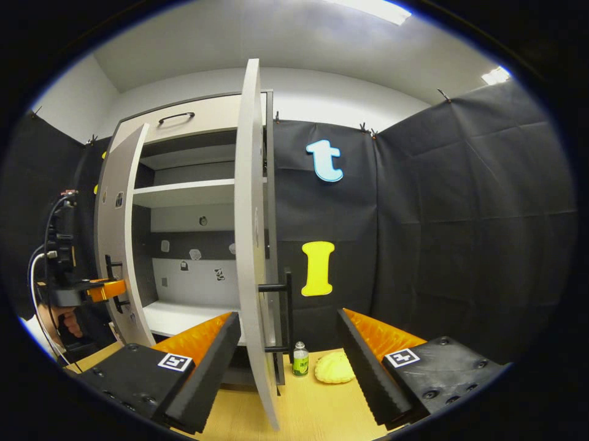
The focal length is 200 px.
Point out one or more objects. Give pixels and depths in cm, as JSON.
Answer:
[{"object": "shoe cabinet", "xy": [185, 190], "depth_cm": 39.4}, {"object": "small green bottle", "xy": [300, 360], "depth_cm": 45.9}]

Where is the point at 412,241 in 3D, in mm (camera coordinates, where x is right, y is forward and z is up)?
(462, 664, -90)

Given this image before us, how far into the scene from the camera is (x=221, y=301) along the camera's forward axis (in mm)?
583

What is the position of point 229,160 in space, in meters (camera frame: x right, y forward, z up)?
(-0.211, 0.594, 0.227)

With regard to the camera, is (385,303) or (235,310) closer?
(235,310)

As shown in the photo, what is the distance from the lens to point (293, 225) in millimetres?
750

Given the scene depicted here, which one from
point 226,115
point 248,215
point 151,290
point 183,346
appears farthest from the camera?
point 151,290

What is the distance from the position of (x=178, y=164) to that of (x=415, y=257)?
935 mm

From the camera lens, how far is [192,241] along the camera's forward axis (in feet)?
1.922

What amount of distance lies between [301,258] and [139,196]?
1.983 ft

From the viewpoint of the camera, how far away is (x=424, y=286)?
0.577 metres

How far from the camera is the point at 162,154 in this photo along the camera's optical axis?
0.429 metres

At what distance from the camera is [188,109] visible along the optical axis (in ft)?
1.179

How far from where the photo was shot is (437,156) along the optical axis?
1.853 ft

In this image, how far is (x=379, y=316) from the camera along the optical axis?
2.366 feet

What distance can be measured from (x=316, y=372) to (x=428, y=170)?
2.891 feet

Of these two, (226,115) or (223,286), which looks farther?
(223,286)

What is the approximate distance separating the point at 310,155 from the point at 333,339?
3.045 ft
